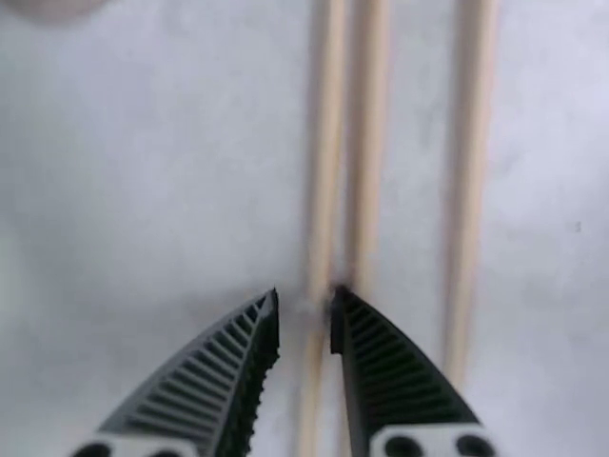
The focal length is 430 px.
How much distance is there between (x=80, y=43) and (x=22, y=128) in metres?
0.032

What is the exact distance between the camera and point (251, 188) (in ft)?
0.426

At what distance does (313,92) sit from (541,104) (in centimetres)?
6.3

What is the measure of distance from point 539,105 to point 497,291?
5.7cm

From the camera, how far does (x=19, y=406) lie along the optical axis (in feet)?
0.526

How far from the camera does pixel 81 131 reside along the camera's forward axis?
5.04 inches

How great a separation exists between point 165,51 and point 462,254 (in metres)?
0.106

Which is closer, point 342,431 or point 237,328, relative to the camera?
point 237,328

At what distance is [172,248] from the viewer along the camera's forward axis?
5.40 inches

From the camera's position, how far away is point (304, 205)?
131 mm

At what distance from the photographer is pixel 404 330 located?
14.2 centimetres

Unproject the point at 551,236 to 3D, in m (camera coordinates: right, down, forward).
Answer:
(0.074, 0.002, 0.130)

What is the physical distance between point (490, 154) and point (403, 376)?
6.9 cm

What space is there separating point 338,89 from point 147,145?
0.192 ft

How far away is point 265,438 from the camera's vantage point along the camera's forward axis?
0.515 feet

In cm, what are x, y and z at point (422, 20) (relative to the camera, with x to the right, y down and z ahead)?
(3.1, -5.6, 11.6)

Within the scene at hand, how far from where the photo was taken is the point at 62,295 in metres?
0.145

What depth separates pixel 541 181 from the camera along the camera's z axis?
12.5cm

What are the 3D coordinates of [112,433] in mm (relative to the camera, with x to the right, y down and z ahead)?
(-36, 38, 80)
